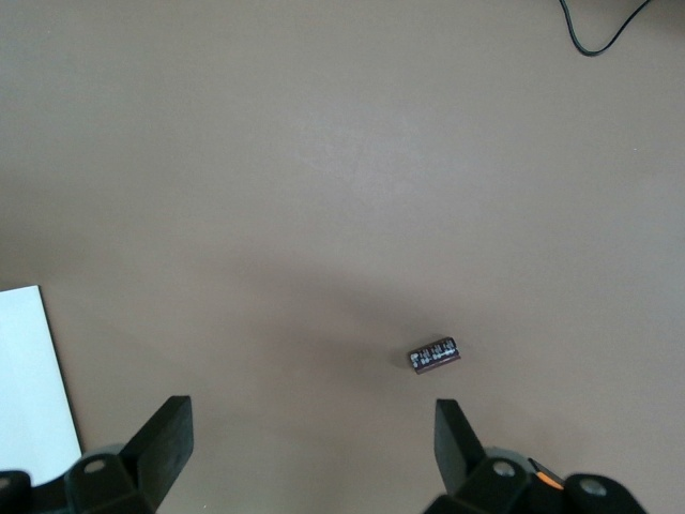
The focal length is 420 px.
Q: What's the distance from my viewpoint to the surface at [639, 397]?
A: approximately 55.3 cm
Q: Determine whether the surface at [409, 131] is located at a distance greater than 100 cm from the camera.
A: no
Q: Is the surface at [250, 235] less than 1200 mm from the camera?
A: yes
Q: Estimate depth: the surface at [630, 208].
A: approximately 52.6 cm
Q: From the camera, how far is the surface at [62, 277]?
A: approximately 57.1 cm
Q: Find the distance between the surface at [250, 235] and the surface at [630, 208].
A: approximately 49.4 cm
